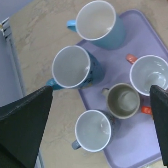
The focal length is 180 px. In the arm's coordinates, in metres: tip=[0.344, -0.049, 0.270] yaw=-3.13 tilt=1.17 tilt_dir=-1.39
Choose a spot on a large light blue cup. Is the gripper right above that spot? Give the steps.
Large light blue cup: at (99, 23)
Where the gripper would land: (149, 104)
Error right in the image ~ -0.087 m
Error up in the image ~ 0.172 m
Image right, in the arm's axes = (cos(yaw), sin(yaw)) = (cos(-3.13), sin(-3.13)) = (-1.000, -0.012)
Image up, in the arm's axes = (-sin(yaw), cos(yaw)) = (0.012, -1.000)
Move = error right * image right + error up * image up = -0.087 * (-1.000, -0.012) + 0.172 * (0.012, -1.000) = (0.089, -0.171) m
Goal = tip + move = (0.344, -0.049) + (0.089, -0.171) = (0.433, -0.220) m
Distance to move = sqrt(0.089**2 + (-0.171)**2) = 0.193 m
Lined up (within 0.02 m)? 0.193 >= 0.02, so no
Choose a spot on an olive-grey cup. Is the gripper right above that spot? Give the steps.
Olive-grey cup: at (123, 100)
Where the gripper would land: (149, 104)
Error right in the image ~ -0.055 m
Error up in the image ~ 0.009 m
Image right, in the arm's axes = (cos(yaw), sin(yaw)) = (cos(-3.13), sin(-3.13)) = (-1.000, -0.012)
Image up, in the arm's axes = (-sin(yaw), cos(yaw)) = (0.012, -1.000)
Move = error right * image right + error up * image up = -0.055 * (-1.000, -0.012) + 0.009 * (0.012, -1.000) = (0.055, -0.008) m
Goal = tip + move = (0.344, -0.049) + (0.055, -0.008) = (0.399, -0.057) m
Distance to move = sqrt(0.055**2 + (-0.008)**2) = 0.056 m
Lined up (within 0.02 m)? 0.056 >= 0.02, so no
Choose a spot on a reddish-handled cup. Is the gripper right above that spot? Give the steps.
Reddish-handled cup: at (150, 73)
Where the gripper would land: (149, 104)
Error right in the image ~ 0.009 m
Error up in the image ~ 0.061 m
Image right, in the arm's axes = (cos(yaw), sin(yaw)) = (cos(-3.13), sin(-3.13)) = (-1.000, -0.012)
Image up, in the arm's axes = (-sin(yaw), cos(yaw)) = (0.012, -1.000)
Move = error right * image right + error up * image up = 0.009 * (-1.000, -0.012) + 0.061 * (0.012, -1.000) = (-0.008, -0.061) m
Goal = tip + move = (0.344, -0.049) + (-0.008, -0.061) = (0.336, -0.110) m
Distance to move = sqrt((-0.008)**2 + (-0.061)**2) = 0.062 m
Lined up (within 0.02 m)? 0.062 >= 0.02, so no
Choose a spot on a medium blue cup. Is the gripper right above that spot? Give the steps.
Medium blue cup: at (93, 130)
Where the gripper would land: (149, 104)
Error right in the image ~ -0.104 m
Error up in the image ~ -0.051 m
Image right, in the arm's axes = (cos(yaw), sin(yaw)) = (cos(-3.13), sin(-3.13)) = (-1.000, -0.012)
Image up, in the arm's axes = (-sin(yaw), cos(yaw)) = (0.012, -1.000)
Move = error right * image right + error up * image up = -0.104 * (-1.000, -0.012) + (-0.051) * (0.012, -1.000) = (0.103, 0.052) m
Goal = tip + move = (0.344, -0.049) + (0.103, 0.052) = (0.447, 0.003) m
Distance to move = sqrt(0.103**2 + 0.052**2) = 0.115 m
Lined up (within 0.02 m)? 0.115 >= 0.02, so no
